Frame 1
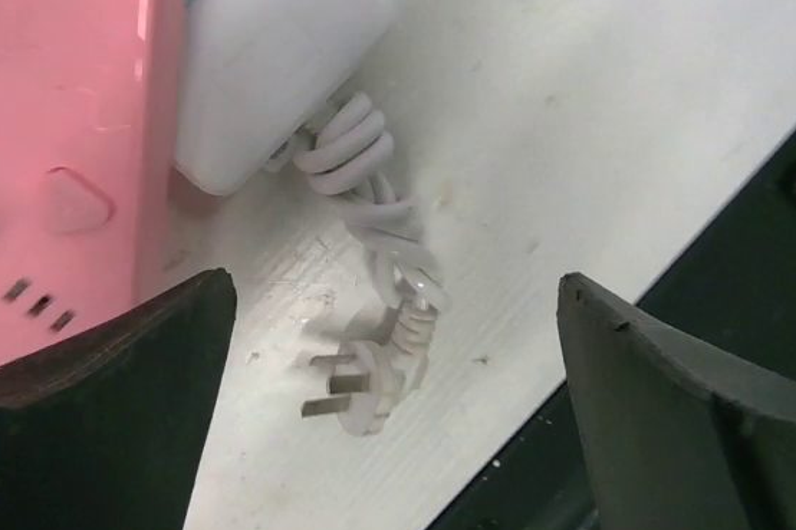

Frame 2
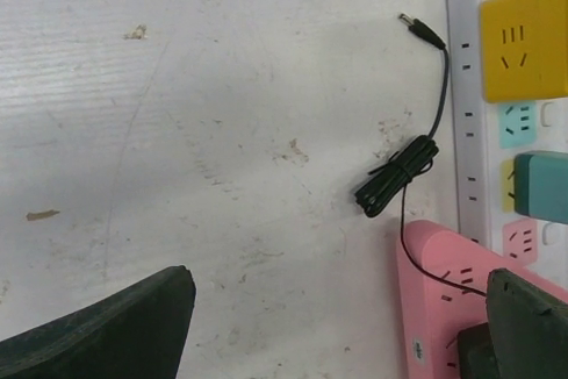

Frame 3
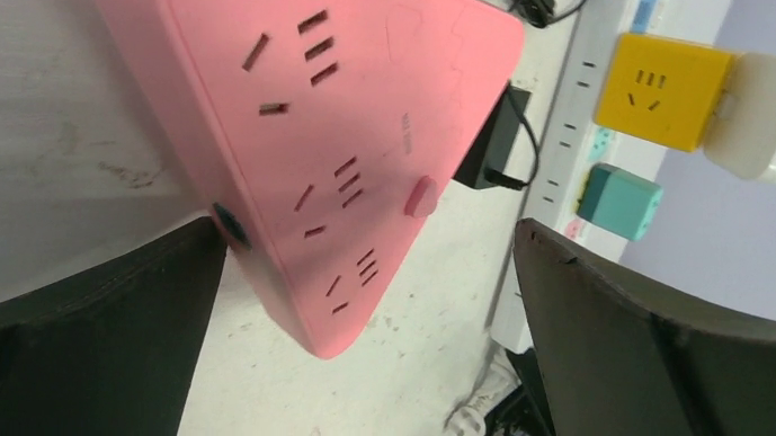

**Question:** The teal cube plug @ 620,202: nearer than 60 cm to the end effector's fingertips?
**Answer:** Yes.

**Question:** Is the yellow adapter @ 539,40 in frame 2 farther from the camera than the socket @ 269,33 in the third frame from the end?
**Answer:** Yes.

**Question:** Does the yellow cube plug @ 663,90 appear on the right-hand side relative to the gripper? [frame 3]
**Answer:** Yes.

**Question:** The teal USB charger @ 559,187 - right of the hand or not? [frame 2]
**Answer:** Yes.

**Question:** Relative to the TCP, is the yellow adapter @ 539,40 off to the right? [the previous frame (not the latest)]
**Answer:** Yes.

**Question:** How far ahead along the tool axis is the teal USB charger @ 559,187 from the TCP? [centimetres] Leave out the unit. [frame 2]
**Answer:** 12.5

